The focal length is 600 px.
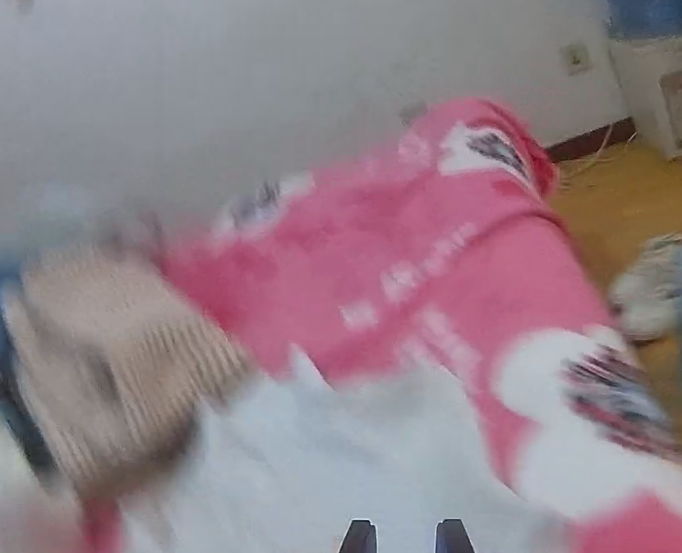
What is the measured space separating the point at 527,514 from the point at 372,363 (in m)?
0.241

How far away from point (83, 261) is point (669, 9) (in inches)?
57.61

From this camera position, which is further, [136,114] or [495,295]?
[136,114]

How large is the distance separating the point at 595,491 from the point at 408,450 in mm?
146

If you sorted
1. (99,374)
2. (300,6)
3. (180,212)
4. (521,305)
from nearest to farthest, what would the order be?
(521,305)
(99,374)
(300,6)
(180,212)

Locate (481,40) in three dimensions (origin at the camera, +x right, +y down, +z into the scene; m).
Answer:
(0.378, -0.690, 1.651)

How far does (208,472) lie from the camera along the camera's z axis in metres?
0.556

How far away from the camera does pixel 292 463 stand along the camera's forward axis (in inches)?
19.62

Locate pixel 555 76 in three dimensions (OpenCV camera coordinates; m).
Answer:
(0.606, -0.611, 1.681)

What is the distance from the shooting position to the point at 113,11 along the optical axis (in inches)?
64.99

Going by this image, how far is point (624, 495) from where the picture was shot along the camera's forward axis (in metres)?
0.331

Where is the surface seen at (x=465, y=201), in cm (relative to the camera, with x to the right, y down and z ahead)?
(14.7, -9.3, 73.1)

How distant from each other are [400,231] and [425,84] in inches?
43.60

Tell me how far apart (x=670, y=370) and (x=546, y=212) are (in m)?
0.494

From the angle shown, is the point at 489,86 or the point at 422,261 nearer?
the point at 422,261

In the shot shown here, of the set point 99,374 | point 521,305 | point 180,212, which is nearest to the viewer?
point 521,305

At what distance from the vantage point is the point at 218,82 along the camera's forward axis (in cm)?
174.9

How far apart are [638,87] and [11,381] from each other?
65.29 inches

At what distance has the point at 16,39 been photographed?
169.3 centimetres

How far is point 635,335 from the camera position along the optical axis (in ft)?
3.432

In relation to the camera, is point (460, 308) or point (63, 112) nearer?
point (460, 308)

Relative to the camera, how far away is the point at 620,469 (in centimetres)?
34.9

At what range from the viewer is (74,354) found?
0.636m
